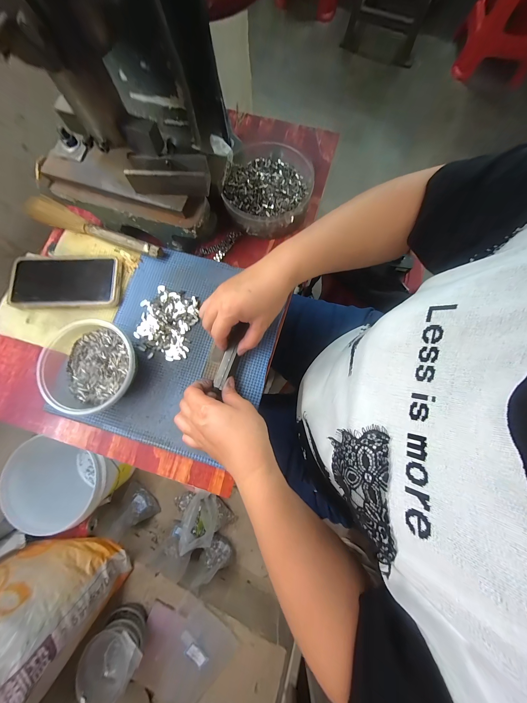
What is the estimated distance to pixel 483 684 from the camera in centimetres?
12.6

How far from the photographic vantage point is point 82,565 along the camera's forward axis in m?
0.64

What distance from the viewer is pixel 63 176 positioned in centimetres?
30.5

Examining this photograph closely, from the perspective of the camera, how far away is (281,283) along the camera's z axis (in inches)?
10.96

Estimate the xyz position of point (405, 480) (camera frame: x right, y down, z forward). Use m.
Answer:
(0.103, 0.093, 0.173)

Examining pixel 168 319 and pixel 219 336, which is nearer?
pixel 219 336

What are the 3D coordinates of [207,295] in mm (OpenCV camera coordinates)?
(-82, -83, 352)

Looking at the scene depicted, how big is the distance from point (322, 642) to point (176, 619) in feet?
2.60

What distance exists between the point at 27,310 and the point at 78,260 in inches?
4.14

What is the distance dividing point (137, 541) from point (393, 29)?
111.40 inches

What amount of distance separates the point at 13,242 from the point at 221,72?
71.1cm

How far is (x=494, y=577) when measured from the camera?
127mm

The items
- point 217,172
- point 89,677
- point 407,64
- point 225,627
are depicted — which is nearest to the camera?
point 217,172

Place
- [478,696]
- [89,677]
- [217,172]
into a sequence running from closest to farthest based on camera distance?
[478,696]
[217,172]
[89,677]

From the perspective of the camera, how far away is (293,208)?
0.35 meters

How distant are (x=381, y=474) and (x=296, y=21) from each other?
2.66 meters

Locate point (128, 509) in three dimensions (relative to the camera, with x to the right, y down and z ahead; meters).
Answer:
(-0.494, 0.579, 0.880)

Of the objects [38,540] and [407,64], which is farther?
[407,64]

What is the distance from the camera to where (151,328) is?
33.8cm

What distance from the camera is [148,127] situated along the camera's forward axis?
249 mm

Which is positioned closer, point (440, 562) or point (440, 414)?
point (440, 562)

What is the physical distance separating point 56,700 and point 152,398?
0.91m

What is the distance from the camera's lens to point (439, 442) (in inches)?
6.75
